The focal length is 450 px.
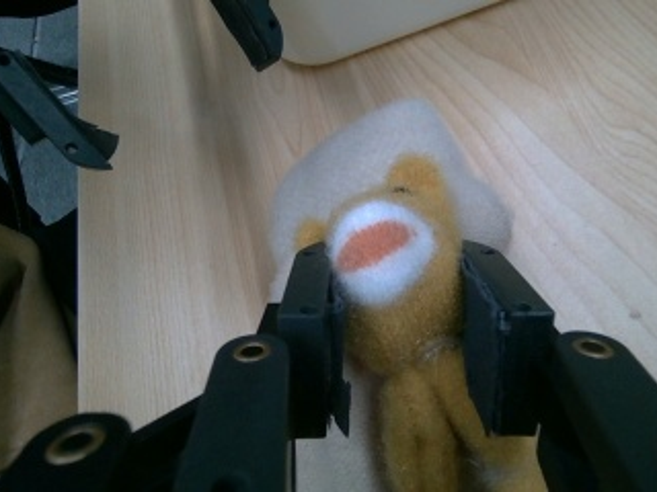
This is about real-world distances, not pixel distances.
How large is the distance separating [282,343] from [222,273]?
0.147m

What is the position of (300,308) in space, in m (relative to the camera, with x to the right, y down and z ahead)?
(-0.004, 0.010, 0.074)

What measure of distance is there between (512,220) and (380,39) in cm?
12.9

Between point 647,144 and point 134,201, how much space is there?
0.834 ft

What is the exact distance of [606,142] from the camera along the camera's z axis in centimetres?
20.0

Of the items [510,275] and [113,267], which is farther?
[113,267]

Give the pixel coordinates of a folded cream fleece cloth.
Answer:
(384, 154)

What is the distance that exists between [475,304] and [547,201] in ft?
0.447

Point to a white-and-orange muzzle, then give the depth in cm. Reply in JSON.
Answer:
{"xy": [389, 267], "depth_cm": 8.3}

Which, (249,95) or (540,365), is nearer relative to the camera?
(540,365)

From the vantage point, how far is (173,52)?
0.946 feet

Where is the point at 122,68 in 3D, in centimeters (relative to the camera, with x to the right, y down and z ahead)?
(-13.1, -11.3, 29.1)

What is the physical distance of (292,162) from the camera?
9.11 inches

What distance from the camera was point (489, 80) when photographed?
0.753 feet

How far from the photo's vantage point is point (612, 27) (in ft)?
0.750

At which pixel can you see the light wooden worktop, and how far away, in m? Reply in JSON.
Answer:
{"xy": [639, 154], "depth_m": 0.194}

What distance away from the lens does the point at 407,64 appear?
0.246 metres

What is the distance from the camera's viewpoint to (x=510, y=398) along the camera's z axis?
7.3cm

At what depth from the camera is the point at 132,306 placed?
0.700 feet

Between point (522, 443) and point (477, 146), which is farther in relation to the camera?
point (477, 146)
